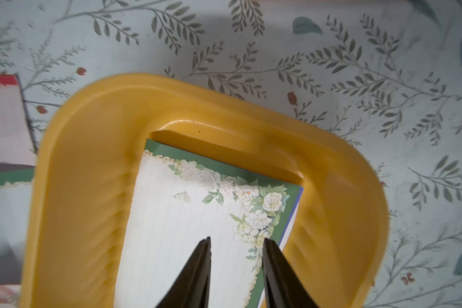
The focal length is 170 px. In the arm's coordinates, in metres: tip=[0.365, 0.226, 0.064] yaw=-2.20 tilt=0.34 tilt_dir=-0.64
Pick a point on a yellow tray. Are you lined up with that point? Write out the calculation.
Yellow tray: pixel (125, 109)
Going straight down, the gripper lands at: (240, 213)
Gap right in the image ≈ -0.063 m
Gap up in the image ≈ 0.071 m
Image right, in the arm's axes = (cos(yaw), sin(yaw)) = (cos(-2.20), sin(-2.20)) = (-0.589, -0.808)
Image up, in the arm's axes = (-sin(yaw), cos(yaw)) = (0.808, -0.589)
Move = gap right × image right + gap up × image up = -0.063 × (-0.589, -0.808) + 0.071 × (0.808, -0.589) = (0.094, 0.009) m
New position = tip + move = (0.365, 0.226) + (0.094, 0.009) = (0.459, 0.235) m
Distance to move = √(0.094² + 0.009²) = 0.094 m
Lined up (within 0.02 m)? 0.094 ≥ 0.02, so no
